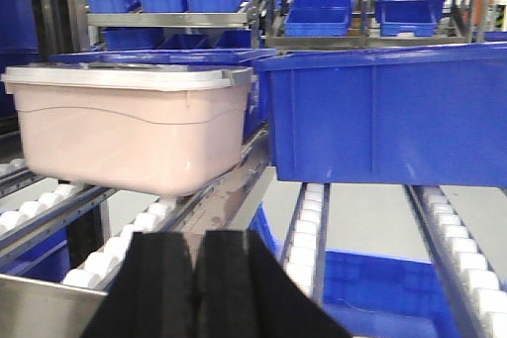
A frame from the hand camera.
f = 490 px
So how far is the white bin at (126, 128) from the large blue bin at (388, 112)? approx 13.2 inches
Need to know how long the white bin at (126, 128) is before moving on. I make the white bin at (126, 128) about 11.8 inches.
